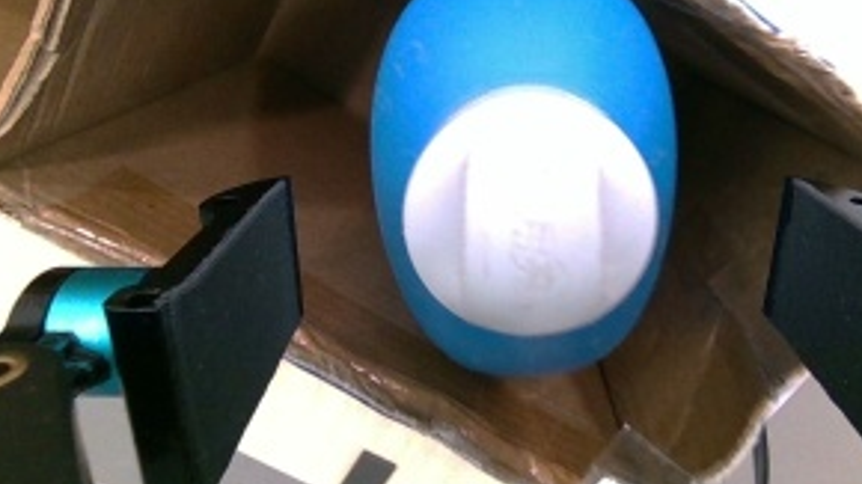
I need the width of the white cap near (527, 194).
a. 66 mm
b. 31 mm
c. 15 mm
b. 31 mm
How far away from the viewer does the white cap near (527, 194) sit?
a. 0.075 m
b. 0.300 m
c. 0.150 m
a. 0.075 m
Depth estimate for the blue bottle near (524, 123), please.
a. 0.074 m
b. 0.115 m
a. 0.074 m
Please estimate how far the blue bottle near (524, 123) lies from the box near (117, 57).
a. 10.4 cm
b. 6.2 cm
a. 10.4 cm
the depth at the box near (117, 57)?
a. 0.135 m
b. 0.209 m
a. 0.135 m
